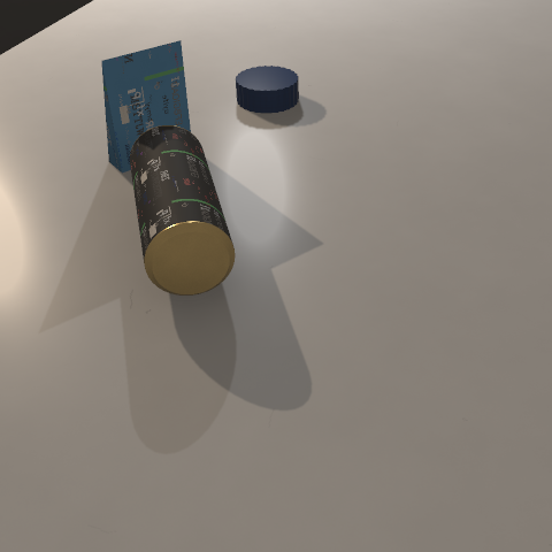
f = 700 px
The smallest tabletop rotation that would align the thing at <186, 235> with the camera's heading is 12°.
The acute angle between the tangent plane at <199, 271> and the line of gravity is 0°.
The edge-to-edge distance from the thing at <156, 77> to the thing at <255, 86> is 77 mm.
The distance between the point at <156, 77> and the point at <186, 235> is 184 mm.
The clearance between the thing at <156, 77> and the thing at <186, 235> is 34 mm.
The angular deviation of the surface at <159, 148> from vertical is 77°.
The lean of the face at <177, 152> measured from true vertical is 78°.
